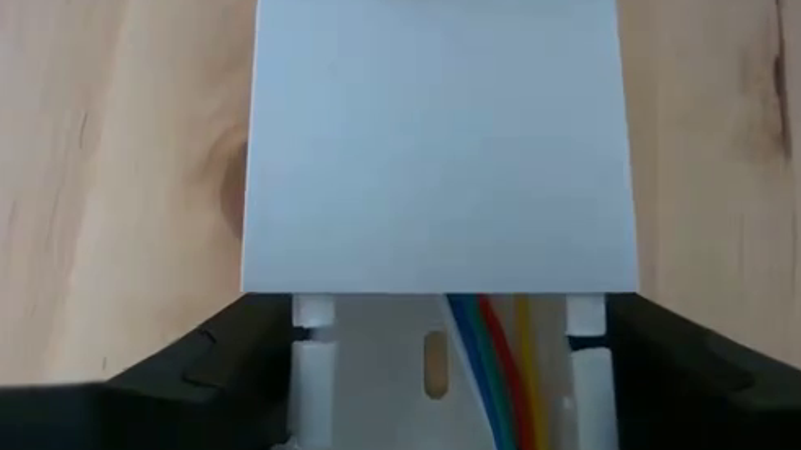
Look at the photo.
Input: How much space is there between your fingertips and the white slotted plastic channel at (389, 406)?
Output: about 1.1 in
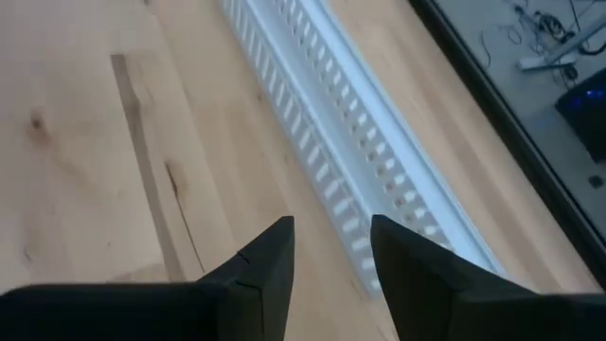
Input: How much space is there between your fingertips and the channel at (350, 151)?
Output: about 6.4 in
